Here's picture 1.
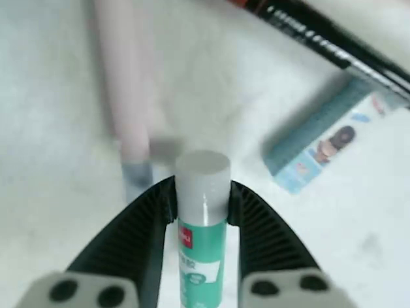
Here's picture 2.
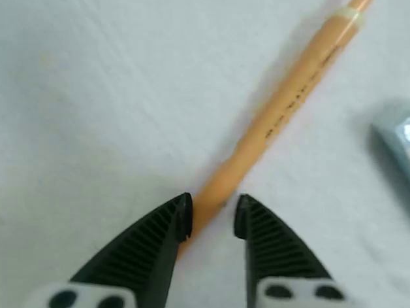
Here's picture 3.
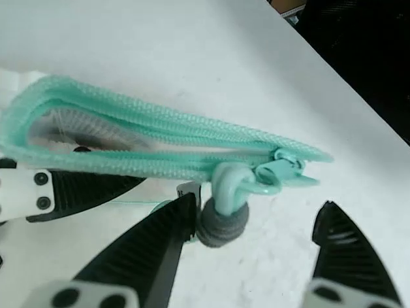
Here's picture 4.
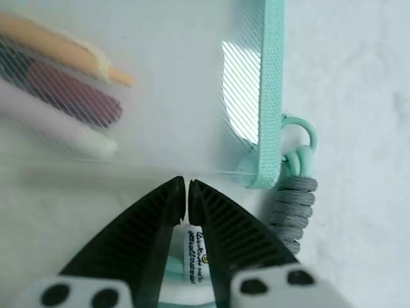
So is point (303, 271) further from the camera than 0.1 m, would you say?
no

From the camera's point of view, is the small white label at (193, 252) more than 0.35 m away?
no

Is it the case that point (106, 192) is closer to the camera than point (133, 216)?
no

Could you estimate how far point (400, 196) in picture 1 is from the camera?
0.18 m

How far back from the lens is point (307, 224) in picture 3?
0.36 m

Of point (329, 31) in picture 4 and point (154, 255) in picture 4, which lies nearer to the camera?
point (154, 255) in picture 4

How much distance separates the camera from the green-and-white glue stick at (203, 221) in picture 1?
0.12 m

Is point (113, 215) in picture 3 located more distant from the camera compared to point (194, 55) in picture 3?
no

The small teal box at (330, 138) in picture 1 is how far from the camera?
0.13 m

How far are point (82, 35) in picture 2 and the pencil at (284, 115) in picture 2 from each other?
0.10 m

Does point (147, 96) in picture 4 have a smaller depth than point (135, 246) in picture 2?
no

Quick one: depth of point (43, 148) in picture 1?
0.13 m

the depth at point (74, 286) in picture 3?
0.08 m

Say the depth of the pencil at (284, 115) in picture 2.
0.13 m

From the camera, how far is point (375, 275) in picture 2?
0.15 m

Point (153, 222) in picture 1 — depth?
0.10 m

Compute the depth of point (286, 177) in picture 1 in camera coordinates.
0.14 m

